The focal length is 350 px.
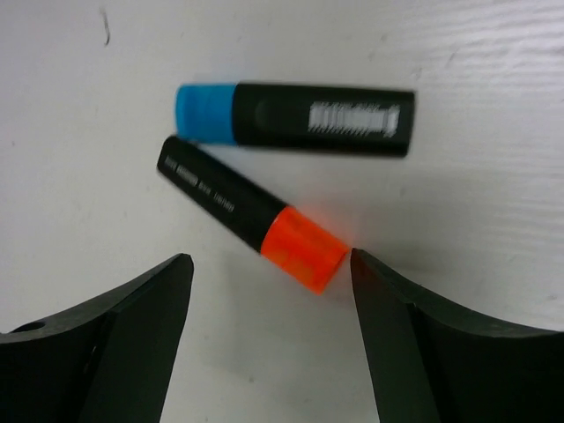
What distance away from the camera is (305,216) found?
158 mm

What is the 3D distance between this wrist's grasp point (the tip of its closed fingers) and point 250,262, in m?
0.029

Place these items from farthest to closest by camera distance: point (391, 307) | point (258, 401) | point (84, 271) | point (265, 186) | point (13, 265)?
1. point (13, 265)
2. point (84, 271)
3. point (258, 401)
4. point (265, 186)
5. point (391, 307)

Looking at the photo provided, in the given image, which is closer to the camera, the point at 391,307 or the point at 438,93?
the point at 391,307

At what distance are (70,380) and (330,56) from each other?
5.30 inches

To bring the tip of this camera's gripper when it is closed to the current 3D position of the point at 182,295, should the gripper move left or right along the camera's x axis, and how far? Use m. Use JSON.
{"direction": "left", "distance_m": 0.033}

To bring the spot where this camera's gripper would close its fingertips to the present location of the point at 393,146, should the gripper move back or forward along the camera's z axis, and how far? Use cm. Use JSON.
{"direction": "back", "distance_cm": 2.4}

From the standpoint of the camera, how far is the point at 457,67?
121 mm

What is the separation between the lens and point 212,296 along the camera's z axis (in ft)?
0.628

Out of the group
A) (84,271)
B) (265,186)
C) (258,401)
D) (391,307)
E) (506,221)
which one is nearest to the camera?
(391,307)

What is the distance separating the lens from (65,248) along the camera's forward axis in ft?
0.801

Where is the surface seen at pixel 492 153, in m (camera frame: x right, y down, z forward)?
(0.073, -0.021, 0.122)

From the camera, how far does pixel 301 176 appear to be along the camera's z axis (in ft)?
0.509

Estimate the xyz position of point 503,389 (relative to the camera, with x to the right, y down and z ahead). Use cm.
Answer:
(3.3, 2.6, 5.1)

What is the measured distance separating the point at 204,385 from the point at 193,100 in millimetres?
162

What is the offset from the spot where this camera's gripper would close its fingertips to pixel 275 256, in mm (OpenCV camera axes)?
(2, -1, 3)

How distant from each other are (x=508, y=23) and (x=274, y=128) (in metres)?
0.087

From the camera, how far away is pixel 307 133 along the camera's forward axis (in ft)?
0.443

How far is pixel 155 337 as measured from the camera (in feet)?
0.346

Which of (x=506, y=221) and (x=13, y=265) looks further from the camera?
(x=13, y=265)

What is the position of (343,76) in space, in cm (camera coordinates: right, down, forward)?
(2.4, -5.5, 13.9)

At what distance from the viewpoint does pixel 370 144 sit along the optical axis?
5.03 inches

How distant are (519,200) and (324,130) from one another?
7.3cm

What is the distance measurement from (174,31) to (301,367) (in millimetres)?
179

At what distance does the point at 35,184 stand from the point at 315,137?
220 millimetres

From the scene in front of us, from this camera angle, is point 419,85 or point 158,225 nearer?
point 419,85

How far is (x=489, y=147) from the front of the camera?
0.399 ft
